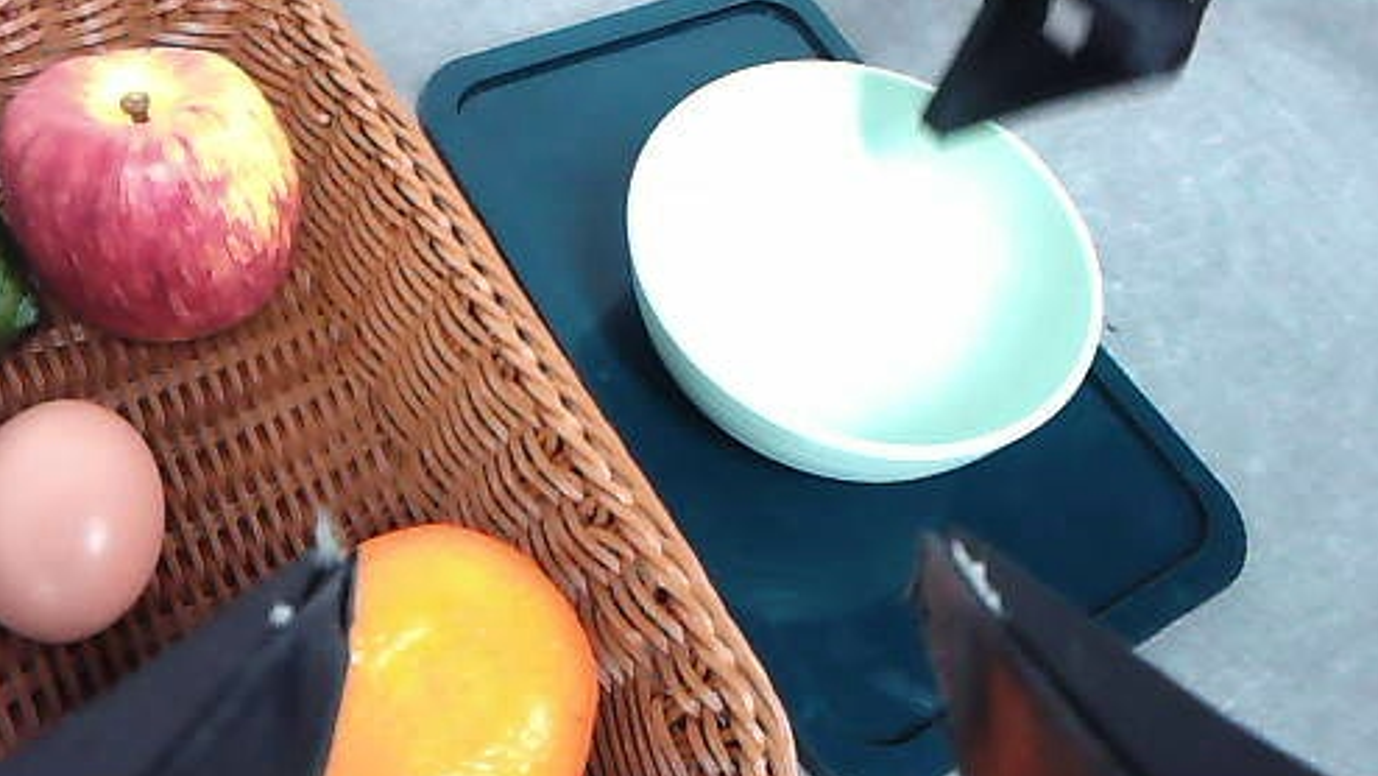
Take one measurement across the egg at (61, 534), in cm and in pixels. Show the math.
Physical size ~ 5.5 cm
Endpoints: (61, 400), (61, 640)
Size in the image = 640 - 400 = 240 px
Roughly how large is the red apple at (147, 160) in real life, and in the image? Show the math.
Physical size ~ 7.6 cm
Endpoints: (147, 48), (147, 339)
Size in the image = 339 - 48 = 291 px
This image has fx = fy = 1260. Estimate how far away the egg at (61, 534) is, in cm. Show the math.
Distance = focal length * physical size / size in the image = 1260 * 5.5 / 240 = 28.9 cm
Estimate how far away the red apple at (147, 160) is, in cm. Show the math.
Distance = focal length * physical size / size in the image = 1260 * 7.6 / 291 = 32.9 cm
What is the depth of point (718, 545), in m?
0.365
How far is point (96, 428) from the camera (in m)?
0.301
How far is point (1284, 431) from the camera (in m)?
0.430
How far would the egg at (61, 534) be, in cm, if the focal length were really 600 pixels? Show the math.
Distance = focal length * physical size / size in the image = 600 * 5.5 / 240 = 13.8 cm
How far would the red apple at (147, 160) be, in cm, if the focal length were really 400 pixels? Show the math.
Distance = focal length * physical size / size in the image = 400 * 7.6 / 291 = 10.4 cm
